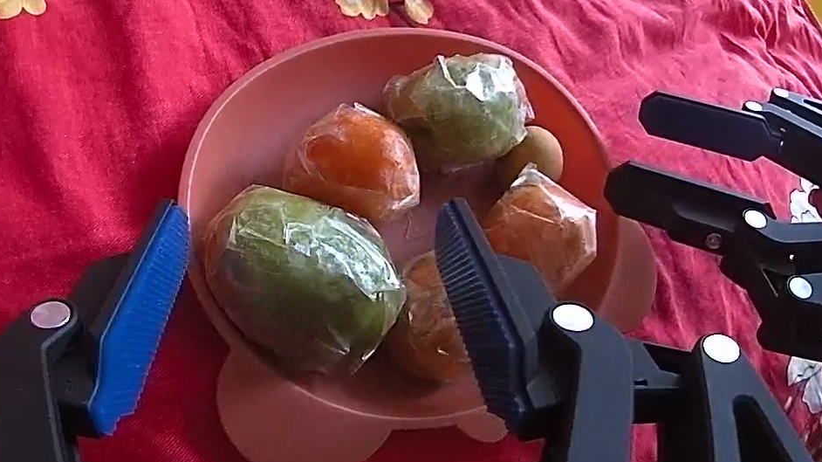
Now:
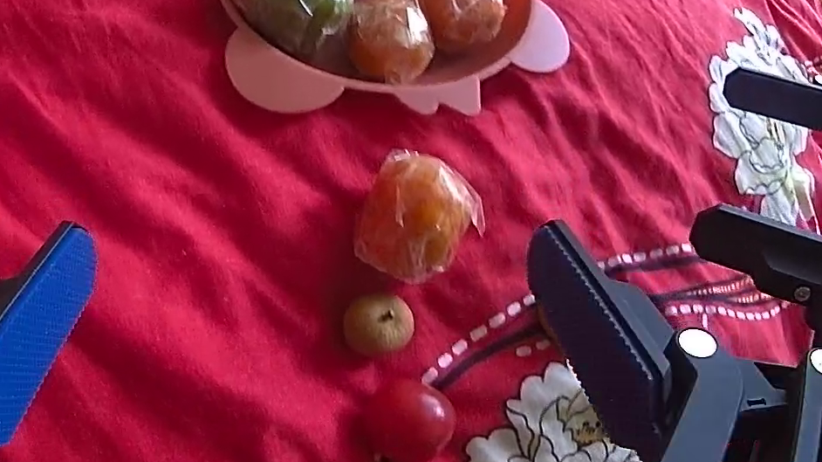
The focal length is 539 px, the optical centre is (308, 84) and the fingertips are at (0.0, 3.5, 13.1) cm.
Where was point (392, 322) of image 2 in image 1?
out of view
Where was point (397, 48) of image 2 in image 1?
[464, 362]
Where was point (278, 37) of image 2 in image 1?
[295, 367]
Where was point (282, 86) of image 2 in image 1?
[304, 443]
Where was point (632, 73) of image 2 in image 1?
[709, 280]
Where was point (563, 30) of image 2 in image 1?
[649, 248]
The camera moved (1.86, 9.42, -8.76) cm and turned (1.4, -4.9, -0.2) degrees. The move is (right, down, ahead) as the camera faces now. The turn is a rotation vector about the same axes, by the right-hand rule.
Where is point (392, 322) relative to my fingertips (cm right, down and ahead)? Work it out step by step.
Match in image 1: out of view, so can't triangulate
Depth ≈ 16.1 cm
Right of the camera ≈ 2.7 cm
Down from the camera ≈ 7.7 cm
From the fingertips = (right, down, depth) - fingertips = (2.7, 7.7, 16.1) - (0.0, 3.5, 13.1) = (2.7, 4.2, 3.0) cm
Would closing now pinch that exact spot? no
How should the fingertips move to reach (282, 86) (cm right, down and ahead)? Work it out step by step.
Match in image 1: (304, 443)
Lens distortion: too large to triangulate
Depth ≈ 20.2 cm
Right of the camera = (x - centre x) × depth / focal length = (282 - 308) × 20.2 / 539 = -1.0 cm
Down from the camera = (y - centre y) × depth / focal length = (86 - 84) × 20.2 / 539 = 0.1 cm
From the fingertips = (right, down, depth) - fingertips = (-1.0, 0.1, 20.2) - (0.0, 3.5, 13.1) = (-1.0, -3.4, 7.1) cm
Would closing now pinch that exact spot? no
